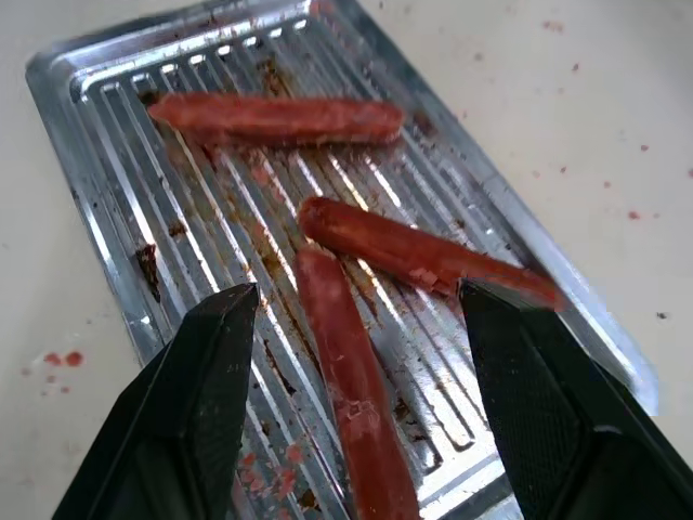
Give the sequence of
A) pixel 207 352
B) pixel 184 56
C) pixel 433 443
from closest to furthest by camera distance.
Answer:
pixel 207 352
pixel 433 443
pixel 184 56

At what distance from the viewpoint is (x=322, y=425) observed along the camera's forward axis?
0.435ft

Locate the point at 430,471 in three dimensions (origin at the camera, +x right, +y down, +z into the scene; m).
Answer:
(0.027, 0.064, 0.129)

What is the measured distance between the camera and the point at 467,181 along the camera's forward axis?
0.544 feet

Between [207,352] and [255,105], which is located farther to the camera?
[255,105]

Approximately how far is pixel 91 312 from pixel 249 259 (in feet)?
0.180

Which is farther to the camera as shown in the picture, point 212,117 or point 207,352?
point 212,117

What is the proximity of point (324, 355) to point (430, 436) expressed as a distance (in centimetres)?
4.1

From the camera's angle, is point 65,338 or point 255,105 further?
point 255,105

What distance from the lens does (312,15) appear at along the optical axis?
19.9cm

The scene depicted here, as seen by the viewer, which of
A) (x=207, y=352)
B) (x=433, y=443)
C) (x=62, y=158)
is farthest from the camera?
(x=62, y=158)

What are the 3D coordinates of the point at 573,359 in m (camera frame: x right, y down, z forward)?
(0.035, 0.015, 0.065)

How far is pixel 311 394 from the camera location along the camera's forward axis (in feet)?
0.446

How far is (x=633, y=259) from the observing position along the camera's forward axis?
0.162m

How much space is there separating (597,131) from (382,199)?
106 millimetres

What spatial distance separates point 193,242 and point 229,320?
82mm

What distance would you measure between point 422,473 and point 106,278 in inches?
4.60

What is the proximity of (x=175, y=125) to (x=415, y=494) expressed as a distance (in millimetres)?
147

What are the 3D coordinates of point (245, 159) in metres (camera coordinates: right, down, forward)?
(-0.037, -0.039, 0.167)

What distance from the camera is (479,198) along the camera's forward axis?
0.163m

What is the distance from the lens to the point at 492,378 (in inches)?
3.42

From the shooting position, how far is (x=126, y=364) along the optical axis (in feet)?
0.449

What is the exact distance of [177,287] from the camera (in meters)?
0.145
